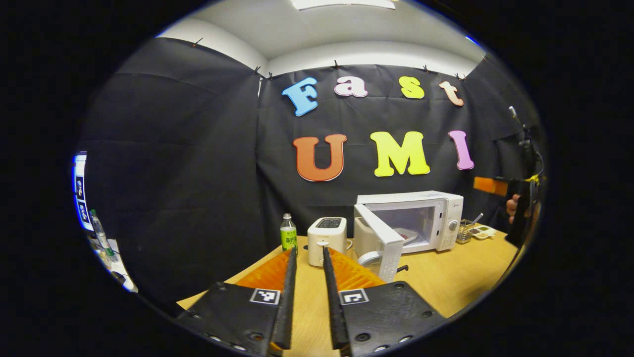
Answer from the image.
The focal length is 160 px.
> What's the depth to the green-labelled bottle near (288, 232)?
20 inches
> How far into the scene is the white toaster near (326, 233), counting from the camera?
18 inches
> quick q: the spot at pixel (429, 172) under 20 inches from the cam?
no
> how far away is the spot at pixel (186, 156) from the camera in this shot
22 inches
